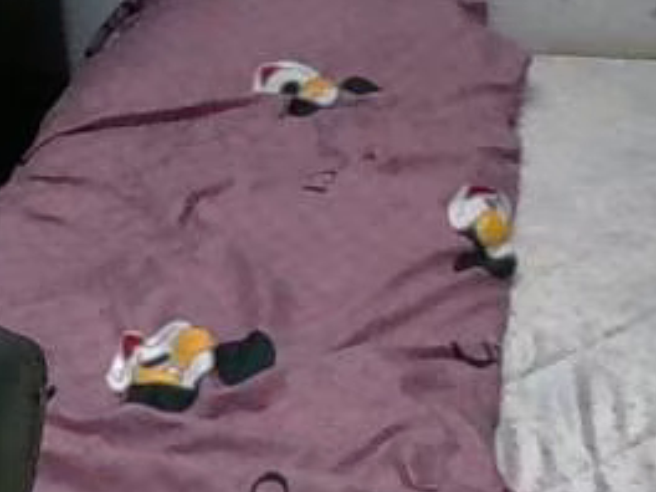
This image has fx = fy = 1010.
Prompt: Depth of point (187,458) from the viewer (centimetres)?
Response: Approx. 60.2 cm

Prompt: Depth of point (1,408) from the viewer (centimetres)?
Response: Approx. 8.7 cm

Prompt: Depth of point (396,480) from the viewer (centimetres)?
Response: Approx. 57.8 cm

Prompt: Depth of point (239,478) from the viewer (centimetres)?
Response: Approx. 58.7 cm

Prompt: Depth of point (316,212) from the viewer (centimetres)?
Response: Approx. 87.3 cm

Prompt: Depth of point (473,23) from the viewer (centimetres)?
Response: Approx. 118.8 cm

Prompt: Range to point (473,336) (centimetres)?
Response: Approx. 72.6 cm

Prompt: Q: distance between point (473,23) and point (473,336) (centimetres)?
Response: Approx. 56.6 cm

